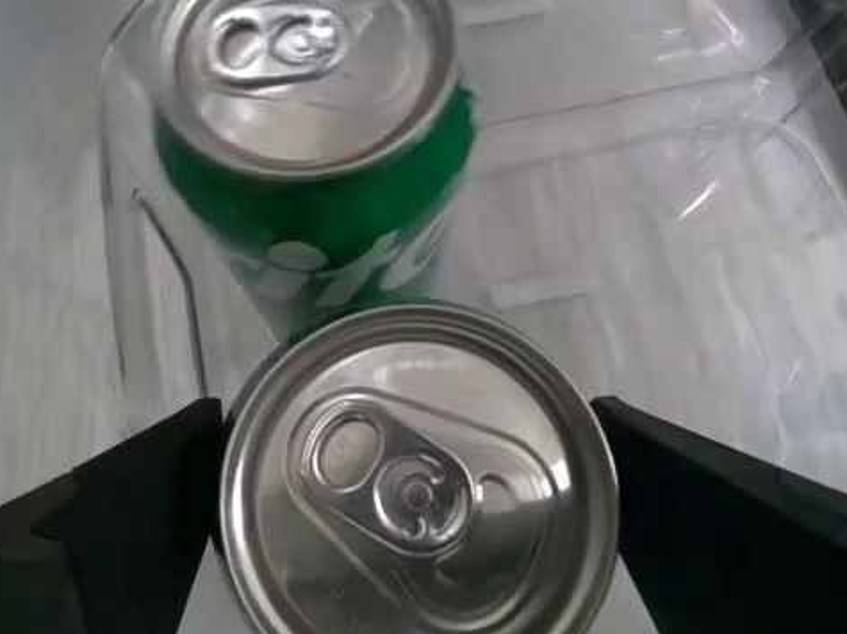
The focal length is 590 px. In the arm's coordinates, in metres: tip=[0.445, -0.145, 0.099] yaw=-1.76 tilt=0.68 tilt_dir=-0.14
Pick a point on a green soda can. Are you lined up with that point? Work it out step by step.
Green soda can: at (419, 478)
Spot straight below the gripper: (408, 420)
Error right in the picture ≈ -0.001 m
Error up in the picture ≈ -0.012 m
Picture right, in the arm's axes = (cos(yaw), sin(yaw)) = (cos(-1.76), sin(-1.76)) = (-0.188, -0.982)
Picture up, in the arm's axes = (-sin(yaw), cos(yaw)) = (0.982, -0.188)
Move = error right × picture right + error up × picture up = -0.001 × (-0.188, -0.982) + (-0.012) × (0.982, -0.188) = (-0.012, 0.003) m
New position = tip + move = (0.445, -0.145) + (-0.012, 0.003) = (0.433, -0.142) m
Distance to move = √((-0.012)² + 0.003²) = 0.012 m
Lined up (within 0.02 m)? 0.012 < 0.02, so yes
